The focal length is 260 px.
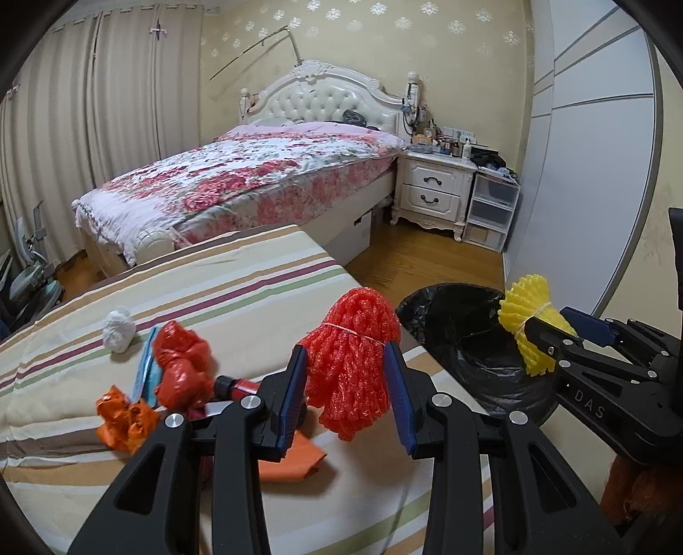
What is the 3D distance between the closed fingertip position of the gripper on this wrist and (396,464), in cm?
9.0

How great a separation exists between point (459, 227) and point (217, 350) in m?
1.776

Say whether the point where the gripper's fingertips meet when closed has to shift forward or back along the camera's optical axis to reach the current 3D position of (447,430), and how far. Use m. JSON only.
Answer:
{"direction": "back", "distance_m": 0.070}

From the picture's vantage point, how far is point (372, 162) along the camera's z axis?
1.286m

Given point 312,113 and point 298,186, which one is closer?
point 298,186

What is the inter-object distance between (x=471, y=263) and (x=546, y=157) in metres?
0.834

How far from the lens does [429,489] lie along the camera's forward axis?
125 millimetres

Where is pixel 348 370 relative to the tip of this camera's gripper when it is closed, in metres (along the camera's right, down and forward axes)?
(0.002, 0.004, -0.013)

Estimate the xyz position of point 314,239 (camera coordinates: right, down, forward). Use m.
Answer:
(-0.124, -0.195, 1.052)

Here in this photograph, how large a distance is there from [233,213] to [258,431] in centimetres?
65.5

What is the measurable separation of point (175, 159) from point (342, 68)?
1514mm

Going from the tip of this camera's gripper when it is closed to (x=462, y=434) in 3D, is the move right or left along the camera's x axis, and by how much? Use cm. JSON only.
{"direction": "right", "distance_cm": 3.2}

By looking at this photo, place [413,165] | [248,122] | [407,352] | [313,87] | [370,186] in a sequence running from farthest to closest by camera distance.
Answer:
[248,122]
[313,87]
[413,165]
[370,186]
[407,352]

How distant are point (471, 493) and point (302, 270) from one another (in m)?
0.286

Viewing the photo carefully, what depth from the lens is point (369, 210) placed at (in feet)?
4.889

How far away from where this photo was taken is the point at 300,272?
11.93 inches

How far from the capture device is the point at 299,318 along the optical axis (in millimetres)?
246

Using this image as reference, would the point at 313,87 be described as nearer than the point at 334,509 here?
No

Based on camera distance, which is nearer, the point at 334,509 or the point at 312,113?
the point at 334,509

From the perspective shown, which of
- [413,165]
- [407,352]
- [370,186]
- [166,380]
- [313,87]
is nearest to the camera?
[166,380]

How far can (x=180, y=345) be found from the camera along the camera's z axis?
173 mm

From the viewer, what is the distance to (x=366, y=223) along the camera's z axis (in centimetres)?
148.8

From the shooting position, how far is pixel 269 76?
76.69 inches

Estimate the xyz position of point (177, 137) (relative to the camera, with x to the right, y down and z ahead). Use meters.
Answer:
(-1.881, -1.679, 2.125)

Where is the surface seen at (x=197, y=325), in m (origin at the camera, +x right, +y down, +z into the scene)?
(-0.149, 0.039, 0.234)

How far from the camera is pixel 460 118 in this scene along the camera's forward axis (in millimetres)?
1569

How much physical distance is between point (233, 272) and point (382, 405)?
0.257 meters
